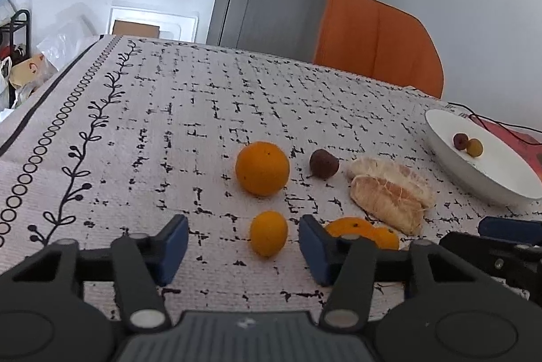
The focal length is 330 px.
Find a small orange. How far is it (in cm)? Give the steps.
Location: (269, 232)
Edges: (248, 234), (288, 234)
Apparent size = 288 - 248 = 40 px
Real size ≈ 2.3 cm
Depth = focal length × real size / apparent size = 330 × 2.3 / 40 = 19.0 cm
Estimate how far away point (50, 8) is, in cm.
143.1
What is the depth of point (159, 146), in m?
0.25
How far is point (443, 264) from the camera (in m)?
0.08
